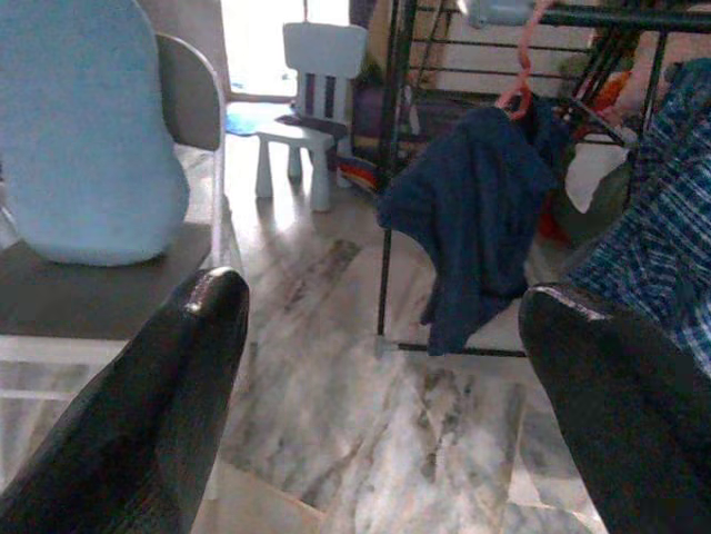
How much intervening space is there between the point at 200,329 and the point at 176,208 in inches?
29.77

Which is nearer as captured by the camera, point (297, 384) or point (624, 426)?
point (624, 426)

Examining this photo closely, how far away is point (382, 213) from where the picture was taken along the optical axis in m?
0.421

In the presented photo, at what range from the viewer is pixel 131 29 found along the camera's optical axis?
696 millimetres

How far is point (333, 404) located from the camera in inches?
41.12

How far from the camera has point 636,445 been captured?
67 millimetres

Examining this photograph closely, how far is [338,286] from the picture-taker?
1.395 m

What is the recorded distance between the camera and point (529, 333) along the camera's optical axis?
9.9 cm

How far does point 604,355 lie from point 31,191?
869 millimetres

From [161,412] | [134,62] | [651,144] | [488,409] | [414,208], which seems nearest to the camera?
[161,412]

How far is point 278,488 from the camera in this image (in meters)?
0.879

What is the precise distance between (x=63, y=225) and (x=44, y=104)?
188 mm

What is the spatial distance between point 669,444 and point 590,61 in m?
1.447

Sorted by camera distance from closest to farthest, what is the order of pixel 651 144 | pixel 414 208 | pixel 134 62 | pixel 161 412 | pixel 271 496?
pixel 161 412
pixel 414 208
pixel 651 144
pixel 134 62
pixel 271 496

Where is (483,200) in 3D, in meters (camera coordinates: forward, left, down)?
(0.477, -0.131, -0.069)

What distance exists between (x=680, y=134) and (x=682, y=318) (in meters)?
0.206

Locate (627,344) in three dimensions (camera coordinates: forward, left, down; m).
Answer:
(0.070, -0.042, 0.012)

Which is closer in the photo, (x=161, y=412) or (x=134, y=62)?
(x=161, y=412)

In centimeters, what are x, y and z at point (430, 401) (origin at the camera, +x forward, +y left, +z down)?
(107.0, -16.8, 32.0)

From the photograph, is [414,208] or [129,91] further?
[129,91]

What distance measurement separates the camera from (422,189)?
1.426 feet

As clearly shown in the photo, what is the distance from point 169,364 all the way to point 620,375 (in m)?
0.069

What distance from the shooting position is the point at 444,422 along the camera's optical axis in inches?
40.30
